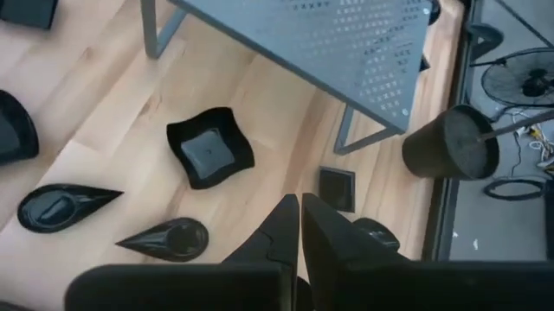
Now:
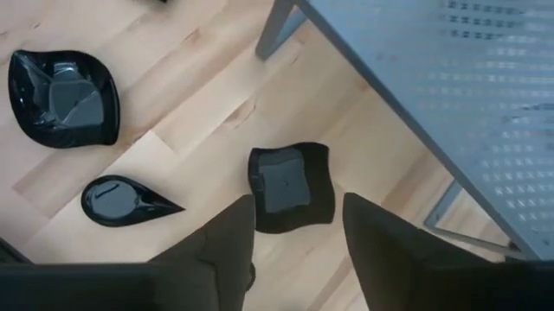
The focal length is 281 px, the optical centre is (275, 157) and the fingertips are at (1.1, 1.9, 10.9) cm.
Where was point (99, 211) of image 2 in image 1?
[41, 221]
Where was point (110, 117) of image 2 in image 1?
[27, 137]
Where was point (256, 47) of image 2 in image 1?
[145, 50]
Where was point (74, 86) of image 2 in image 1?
out of view
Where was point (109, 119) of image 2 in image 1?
[26, 139]
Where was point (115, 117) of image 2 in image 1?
[32, 136]
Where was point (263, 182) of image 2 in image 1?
[188, 155]
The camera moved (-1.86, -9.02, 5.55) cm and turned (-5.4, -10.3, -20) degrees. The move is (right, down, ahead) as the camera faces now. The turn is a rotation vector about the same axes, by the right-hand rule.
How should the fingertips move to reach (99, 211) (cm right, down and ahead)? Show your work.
Match in image 1: (41, 221)
Lens distortion: small
Corrected for the turn = (41, 221) rotated by (5.4, 10.3, 20) degrees = (114, 123)
Disparity in y = 123 - 211 = -88 px
Pixels from centre = 123 - 157 = -34 px
Depth = (focal length · move down - pixels from centre · move ahead) / disparity = (281 · (-9.02) - (-34) · 5.55) / (-88) = (-2534.62 - (-188.7)) / (-88) = -2345.92 / (-88) = 26.7 cm
Right of the camera ≈ -16.9 cm
Down from the camera ≈ 5.2 cm
From the fingertips = (right, down, depth) - fingertips = (-16.9, 5.2, 26.7) - (1.1, 1.9, 10.9) = (-18.0, 3.3, 15.8) cm
Would closing now pinch that exact spot? no
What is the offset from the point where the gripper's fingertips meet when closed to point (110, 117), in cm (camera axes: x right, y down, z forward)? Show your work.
Match in image 1: (27, 137)
Lens distortion: small
Corrected for the turn = (27, 137) rotated by (5.4, 10.3, 20) degrees = (123, 47)
Disparity in y = 47 - 117 = -70 px
Pixels from centre = 47 - 157 = -110 px
Depth = (focal length · move down - pixels from centre · move ahead) / disparity = (281 · (-9.02) - (-110) · 5.55) / (-70) = (-2534.62 - (-610.5)) / (-70) = -1924.12 / (-70) = 27.5 cm
Right of the camera = (x - centre x) · depth / focal length = (110 - 275) · 27.5 / 281 = -16.1 cm
Down from the camera = (y - centre y) · depth / focal length = (117 - 157) · 27.5 / 281 = -3.9 cm
From the fingertips = (right, down, depth) - fingertips = (-16.1, -3.9, 27.5) - (1.1, 1.9, 10.9) = (-17.2, -5.8, 16.6) cm
Would closing now pinch that exact spot? no
